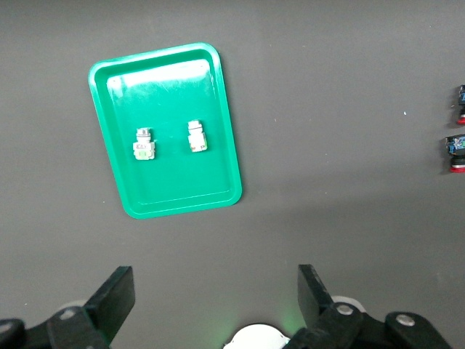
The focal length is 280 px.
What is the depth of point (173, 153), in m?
0.610
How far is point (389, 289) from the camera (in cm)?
67.7
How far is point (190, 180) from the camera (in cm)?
62.3
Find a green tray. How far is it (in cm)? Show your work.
Position in the image: (158, 90)
Opposite edges: (150, 51), (181, 212)
Span in pixels = √((181 − 150)² + (212 − 51)²) = 164 px
True span ≈ 33.3 cm
Distance = focal length × true span / span in pixels = 280 × 33.3 / 164 = 56.9 cm
